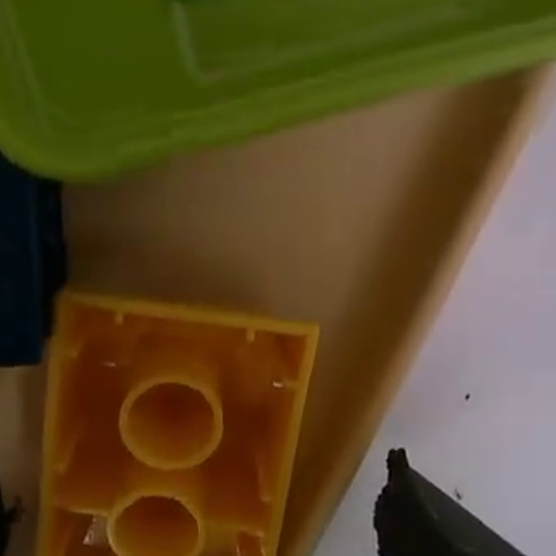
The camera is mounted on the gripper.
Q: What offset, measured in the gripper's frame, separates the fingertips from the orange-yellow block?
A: Roughly 0.00 meters to the left, 0.02 meters up and 0.01 meters back.
